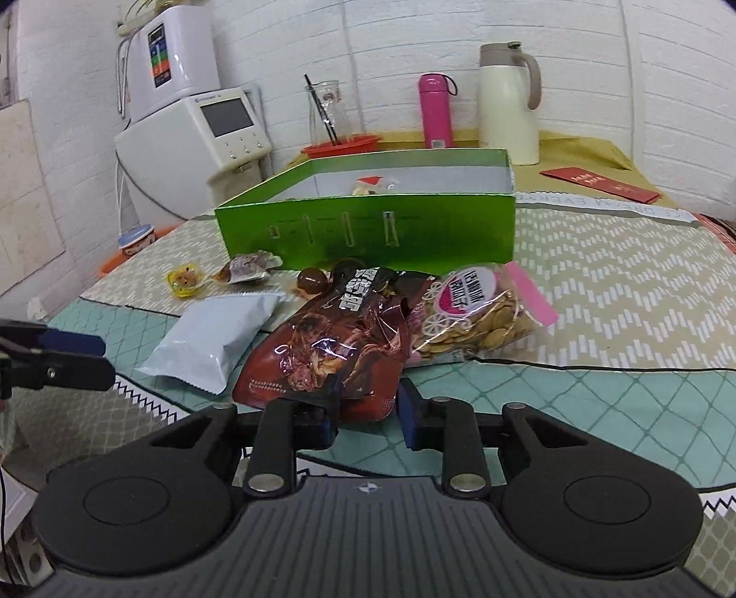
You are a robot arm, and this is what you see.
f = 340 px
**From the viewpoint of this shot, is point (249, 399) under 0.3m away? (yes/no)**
Yes.

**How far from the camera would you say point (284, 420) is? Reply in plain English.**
The distance from the camera to point (284, 420) is 0.086m.

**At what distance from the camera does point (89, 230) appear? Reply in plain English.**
The picture puts point (89, 230) at a depth of 0.811m.

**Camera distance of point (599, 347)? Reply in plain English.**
The camera depth at point (599, 347) is 0.174m.

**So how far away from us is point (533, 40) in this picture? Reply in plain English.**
The depth of point (533, 40) is 0.527m.

